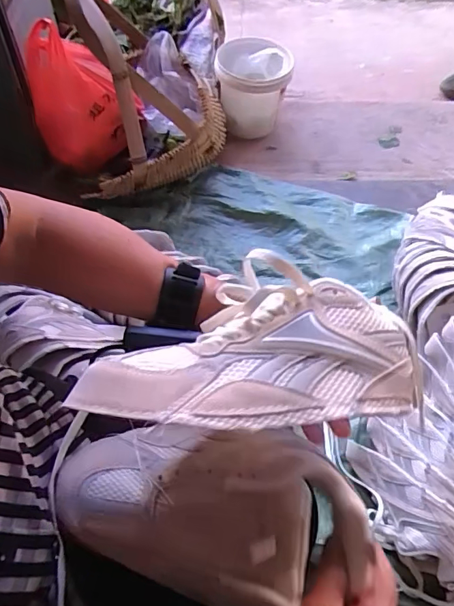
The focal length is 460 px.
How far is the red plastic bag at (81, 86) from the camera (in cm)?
103.8
